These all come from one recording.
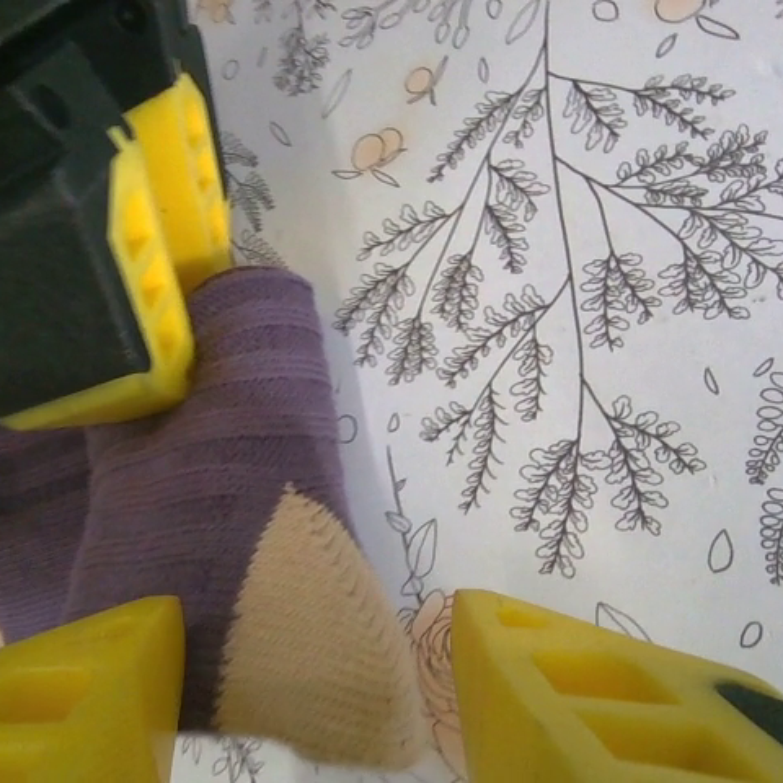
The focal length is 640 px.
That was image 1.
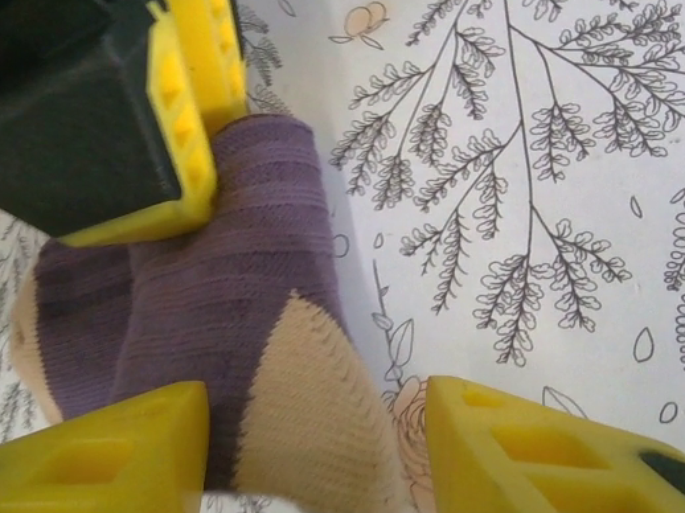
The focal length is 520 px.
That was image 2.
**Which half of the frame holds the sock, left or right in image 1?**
Left

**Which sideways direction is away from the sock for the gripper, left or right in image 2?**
Right

